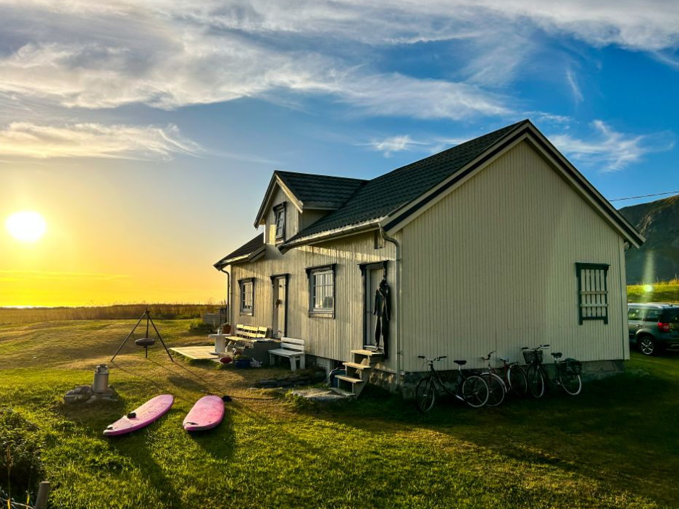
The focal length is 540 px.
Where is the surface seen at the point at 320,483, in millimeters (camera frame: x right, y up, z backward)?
(-234, -2853, -6686)

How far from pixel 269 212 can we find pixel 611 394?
42.2 ft

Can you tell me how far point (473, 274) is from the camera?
1231 cm

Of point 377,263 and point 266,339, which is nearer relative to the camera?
point 377,263

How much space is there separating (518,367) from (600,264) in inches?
166

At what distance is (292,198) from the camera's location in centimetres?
1776

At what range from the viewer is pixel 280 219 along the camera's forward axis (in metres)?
19.3

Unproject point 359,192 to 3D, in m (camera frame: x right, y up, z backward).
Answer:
(0.68, 2.06, -18.01)

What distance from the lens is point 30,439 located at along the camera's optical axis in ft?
27.5

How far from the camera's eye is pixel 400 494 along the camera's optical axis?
6.39 m

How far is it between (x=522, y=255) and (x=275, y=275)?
887cm

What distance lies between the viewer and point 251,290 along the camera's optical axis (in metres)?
21.8

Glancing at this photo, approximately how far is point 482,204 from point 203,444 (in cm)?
810

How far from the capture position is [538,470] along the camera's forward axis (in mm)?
7386

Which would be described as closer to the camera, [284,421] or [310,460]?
[310,460]

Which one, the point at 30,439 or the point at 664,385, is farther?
the point at 664,385

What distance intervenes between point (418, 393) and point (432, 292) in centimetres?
228

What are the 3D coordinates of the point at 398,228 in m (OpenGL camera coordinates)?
(1.24, 0.55, -11.33)

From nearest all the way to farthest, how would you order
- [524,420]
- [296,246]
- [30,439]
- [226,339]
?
[30,439] → [524,420] → [296,246] → [226,339]

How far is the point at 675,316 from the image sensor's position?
18840 mm

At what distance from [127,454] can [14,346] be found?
64.4ft

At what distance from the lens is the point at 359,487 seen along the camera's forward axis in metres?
6.54

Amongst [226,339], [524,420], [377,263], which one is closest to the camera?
[524,420]
